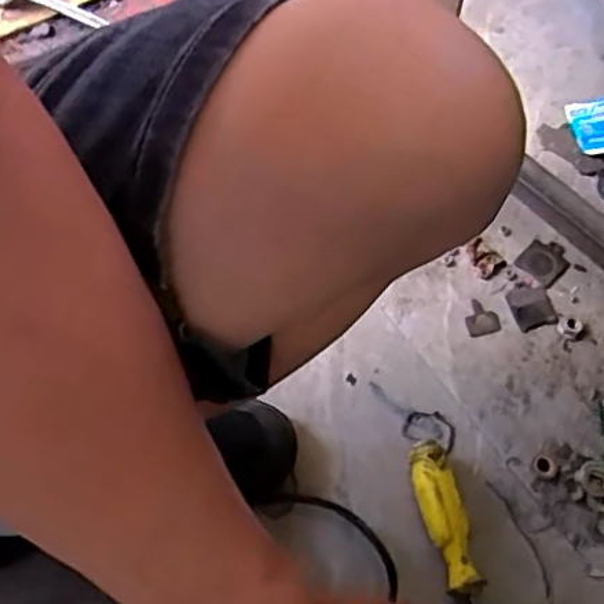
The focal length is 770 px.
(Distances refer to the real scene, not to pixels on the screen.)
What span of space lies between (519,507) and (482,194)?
411 mm

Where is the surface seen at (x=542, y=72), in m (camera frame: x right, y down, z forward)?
(0.283, -0.270, 0.899)

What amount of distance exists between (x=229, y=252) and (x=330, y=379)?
1.351 ft

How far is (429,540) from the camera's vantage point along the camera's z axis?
61.8cm

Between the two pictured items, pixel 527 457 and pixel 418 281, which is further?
pixel 418 281

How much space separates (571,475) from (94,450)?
1.603 feet

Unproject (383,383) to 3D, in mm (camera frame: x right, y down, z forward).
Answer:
(72, 72, 687)

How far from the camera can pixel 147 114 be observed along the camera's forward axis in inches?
11.21

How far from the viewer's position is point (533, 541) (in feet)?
2.07

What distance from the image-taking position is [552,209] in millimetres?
580

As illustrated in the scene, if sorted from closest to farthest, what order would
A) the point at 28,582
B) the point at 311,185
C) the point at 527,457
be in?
the point at 311,185, the point at 28,582, the point at 527,457

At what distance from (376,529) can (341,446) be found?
0.242ft

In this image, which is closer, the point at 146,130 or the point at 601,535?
the point at 146,130

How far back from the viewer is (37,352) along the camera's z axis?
250 millimetres

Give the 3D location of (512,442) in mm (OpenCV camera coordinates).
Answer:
(180, 120, 663)

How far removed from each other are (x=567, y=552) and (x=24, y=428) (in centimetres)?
50.5

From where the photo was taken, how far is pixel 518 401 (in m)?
0.68

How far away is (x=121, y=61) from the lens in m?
0.30

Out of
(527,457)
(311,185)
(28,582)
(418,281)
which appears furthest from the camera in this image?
(418,281)

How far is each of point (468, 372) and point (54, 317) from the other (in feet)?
1.65

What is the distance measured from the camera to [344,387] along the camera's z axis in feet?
2.24

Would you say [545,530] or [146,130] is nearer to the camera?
[146,130]

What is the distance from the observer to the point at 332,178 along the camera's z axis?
269 millimetres
